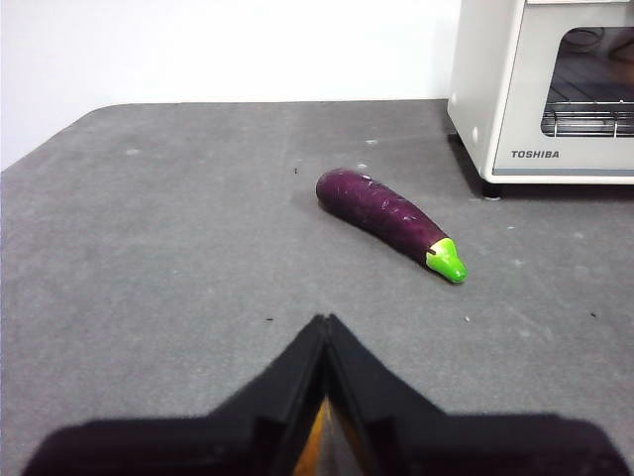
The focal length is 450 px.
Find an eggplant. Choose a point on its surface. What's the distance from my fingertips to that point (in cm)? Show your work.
Where the fingertips would meet: pixel (328, 346), depth ≈ 12.3 cm
Eggplant: pixel (349, 193), depth ≈ 39.0 cm
Ahead = object depth − fingertip depth = 39.0 − 12.3 = 26.7 cm
Right of the fingertips ≈ 2.0 cm
Down from the fingertips ≈ -6.9 cm
Total distance = √(ahead² + right² + down²) = √(26.7² + 2.0² + (-6.9)²) = 27.6 cm
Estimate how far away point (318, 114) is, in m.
0.68
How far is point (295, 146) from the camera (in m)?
0.57
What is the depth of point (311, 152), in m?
0.56
